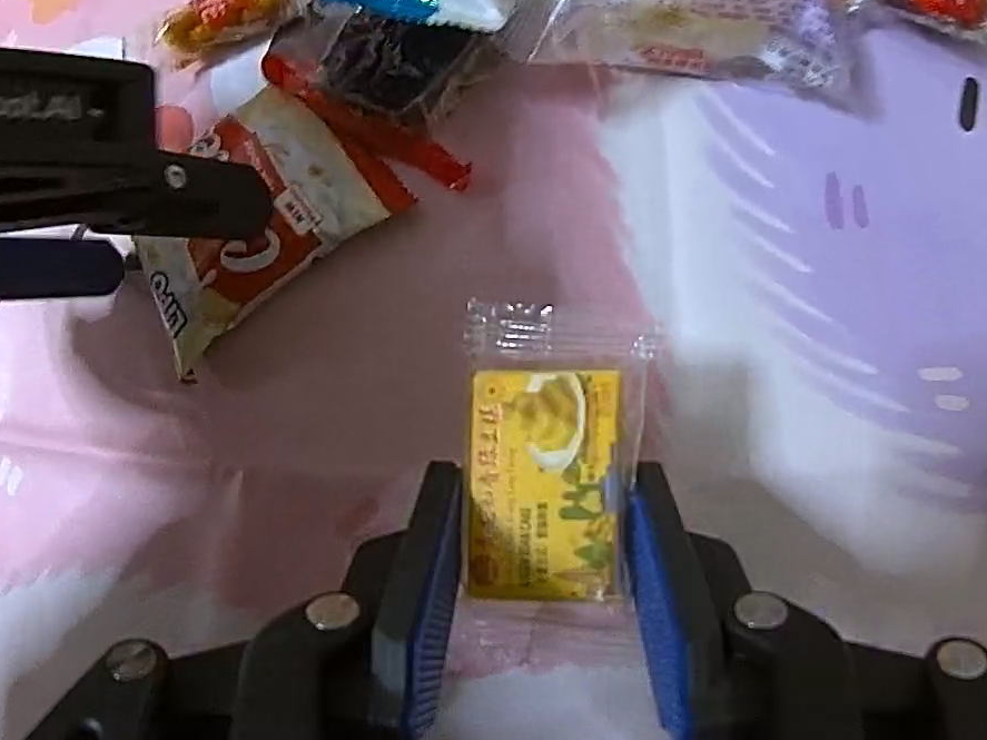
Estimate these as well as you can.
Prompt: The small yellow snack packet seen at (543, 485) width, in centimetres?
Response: The small yellow snack packet seen at (543, 485) measures 2.9 cm across.

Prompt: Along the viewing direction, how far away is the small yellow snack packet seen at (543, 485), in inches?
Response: The range from the camera to the small yellow snack packet seen at (543, 485) is 4.4 in.

